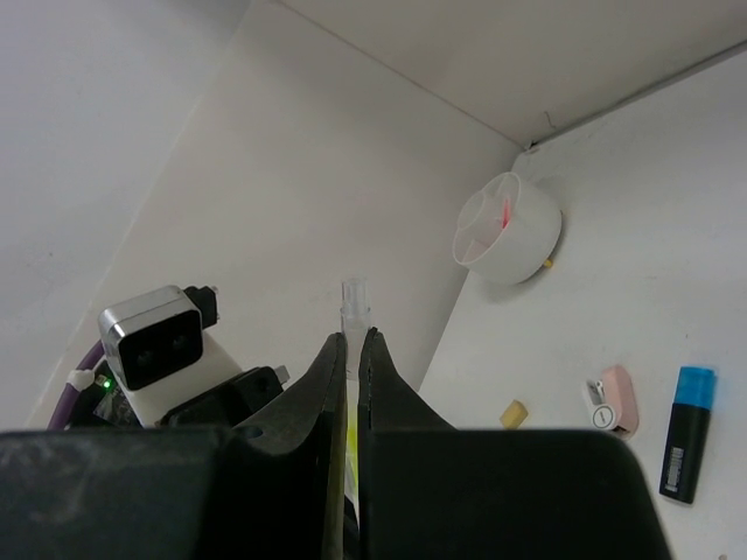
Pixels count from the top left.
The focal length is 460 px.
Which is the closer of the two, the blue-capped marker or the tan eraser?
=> The blue-capped marker.
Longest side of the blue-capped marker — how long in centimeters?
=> 10 centimeters.
